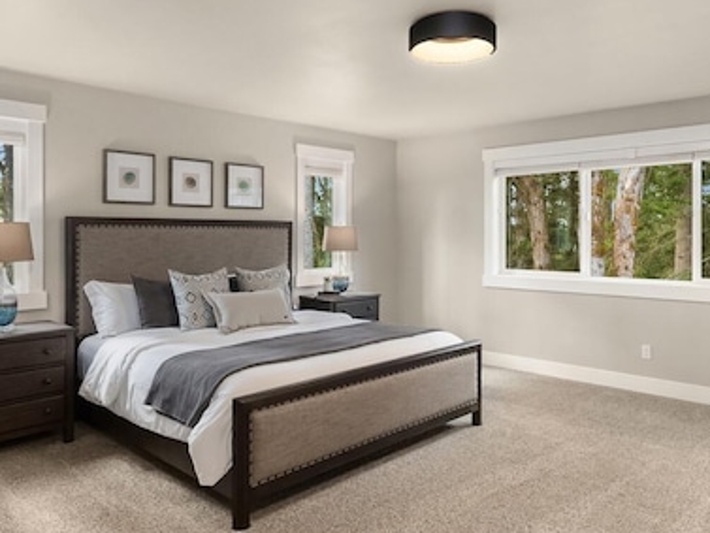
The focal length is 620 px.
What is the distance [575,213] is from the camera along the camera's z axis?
5559 mm

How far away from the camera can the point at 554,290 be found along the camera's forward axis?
218 inches

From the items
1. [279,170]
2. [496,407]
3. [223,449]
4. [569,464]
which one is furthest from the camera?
[279,170]

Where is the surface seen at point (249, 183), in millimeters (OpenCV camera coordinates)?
(-909, -718, 5369)

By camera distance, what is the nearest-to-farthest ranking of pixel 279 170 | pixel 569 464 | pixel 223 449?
pixel 223 449 → pixel 569 464 → pixel 279 170

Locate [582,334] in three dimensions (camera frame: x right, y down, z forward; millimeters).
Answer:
(1970, 584, 5358)

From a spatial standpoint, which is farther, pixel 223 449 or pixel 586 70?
pixel 586 70

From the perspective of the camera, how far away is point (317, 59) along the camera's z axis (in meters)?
3.73

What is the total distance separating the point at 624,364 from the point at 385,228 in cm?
272

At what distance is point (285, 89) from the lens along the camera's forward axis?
447cm

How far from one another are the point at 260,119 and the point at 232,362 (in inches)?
116

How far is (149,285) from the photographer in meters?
4.38

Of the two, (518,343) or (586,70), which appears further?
(518,343)

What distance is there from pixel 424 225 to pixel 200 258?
2534 millimetres

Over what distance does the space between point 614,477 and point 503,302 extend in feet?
8.97

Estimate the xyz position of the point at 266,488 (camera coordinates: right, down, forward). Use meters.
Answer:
(-0.41, 1.02, 2.87)

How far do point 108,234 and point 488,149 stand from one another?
3503 millimetres

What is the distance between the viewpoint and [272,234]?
5.48 m

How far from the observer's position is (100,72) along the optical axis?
4.01 meters

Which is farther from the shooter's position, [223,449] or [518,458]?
[518,458]

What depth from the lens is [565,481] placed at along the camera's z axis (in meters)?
3.24

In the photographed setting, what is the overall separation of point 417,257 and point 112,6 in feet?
14.0

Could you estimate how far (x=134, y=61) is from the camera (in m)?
3.77
